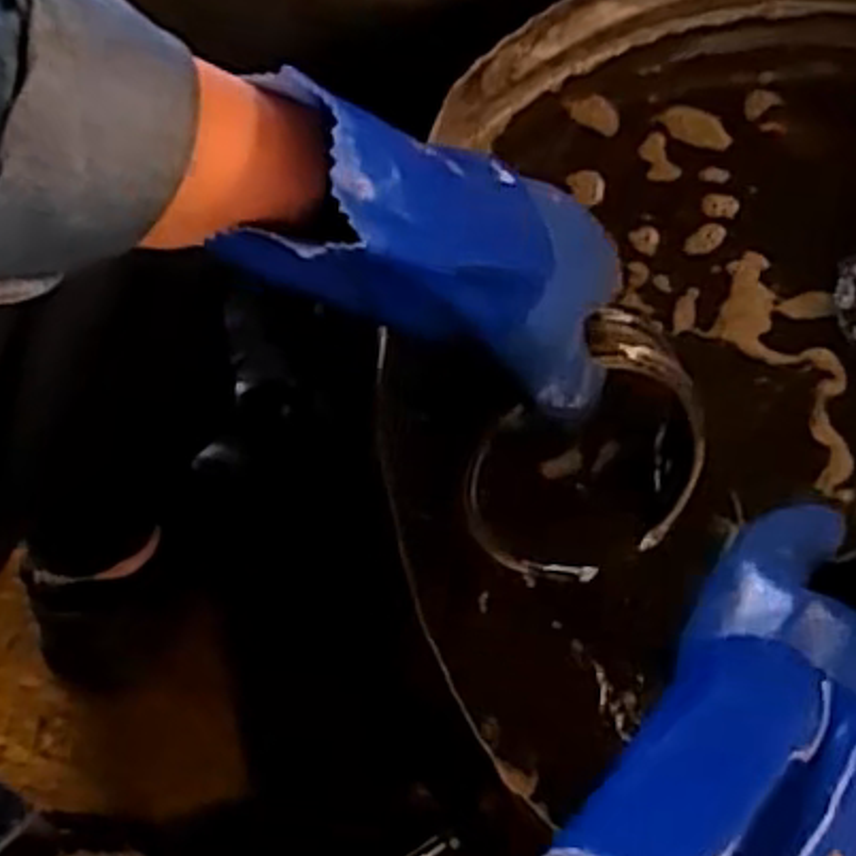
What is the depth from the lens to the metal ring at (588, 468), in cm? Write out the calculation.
Opposite edges: (687, 370), (494, 565)
Physical size parallel to the image plane ≈ 12.3 cm
Size in the image = √((687 − 494)² + (565 − 370)²) = 274 px
Focal length ≈ 1190 px
Depth = focal length × physical size ÷ size in the image = 1190 × 12.3 ÷ 274 = 53.4 cm
